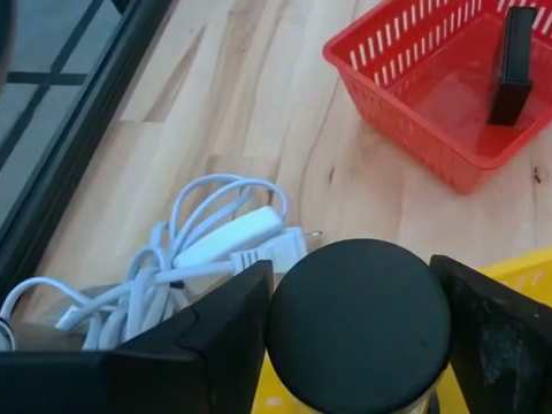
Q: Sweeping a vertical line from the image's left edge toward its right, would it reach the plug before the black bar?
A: yes
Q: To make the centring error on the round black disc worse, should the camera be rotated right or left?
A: left
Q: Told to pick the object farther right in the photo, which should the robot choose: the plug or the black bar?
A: the black bar
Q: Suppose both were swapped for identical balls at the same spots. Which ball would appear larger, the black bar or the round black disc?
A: the round black disc
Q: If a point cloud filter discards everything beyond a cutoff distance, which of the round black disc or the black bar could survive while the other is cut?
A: the round black disc
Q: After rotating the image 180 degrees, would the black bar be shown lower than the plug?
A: yes
